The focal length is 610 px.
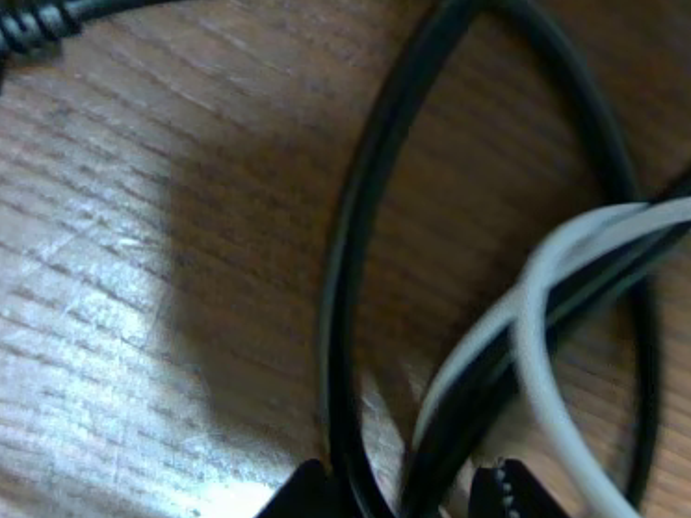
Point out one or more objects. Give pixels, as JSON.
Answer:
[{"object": "white cable", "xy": [688, 210]}, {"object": "black cable", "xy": [338, 283]}]

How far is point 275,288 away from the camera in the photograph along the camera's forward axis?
9.2 cm

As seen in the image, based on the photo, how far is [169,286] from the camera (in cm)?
9.2

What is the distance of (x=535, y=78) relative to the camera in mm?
86

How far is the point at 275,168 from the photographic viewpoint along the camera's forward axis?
0.088 m

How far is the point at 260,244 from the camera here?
0.091 metres

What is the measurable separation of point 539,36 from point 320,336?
0.179ft

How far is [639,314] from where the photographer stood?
95mm

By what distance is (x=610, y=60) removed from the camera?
0.086 meters

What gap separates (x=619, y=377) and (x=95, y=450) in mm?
87

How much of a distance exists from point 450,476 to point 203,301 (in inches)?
1.89

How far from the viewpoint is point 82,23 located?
82 mm

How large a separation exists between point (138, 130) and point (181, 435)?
4.7cm

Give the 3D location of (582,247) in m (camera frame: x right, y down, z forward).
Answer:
(0.037, -0.002, 0.090)

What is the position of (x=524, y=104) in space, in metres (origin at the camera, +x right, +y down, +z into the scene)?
(0.026, -0.023, 0.087)
